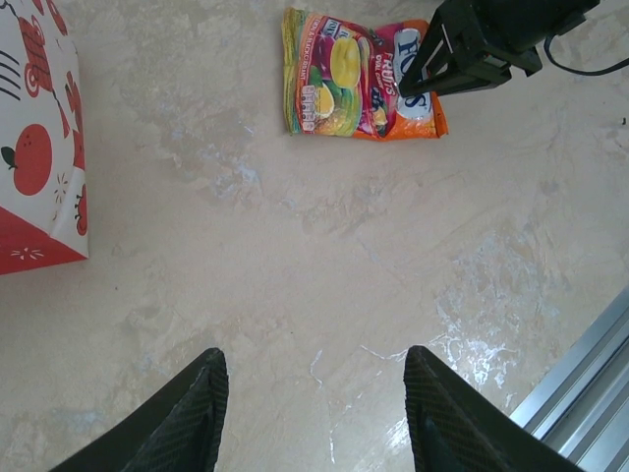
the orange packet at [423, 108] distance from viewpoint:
358 mm
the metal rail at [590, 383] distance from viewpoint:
345 mm
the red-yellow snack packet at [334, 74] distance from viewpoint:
350 mm
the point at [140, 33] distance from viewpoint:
358 mm
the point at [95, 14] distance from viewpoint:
355 mm
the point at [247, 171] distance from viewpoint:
340 mm
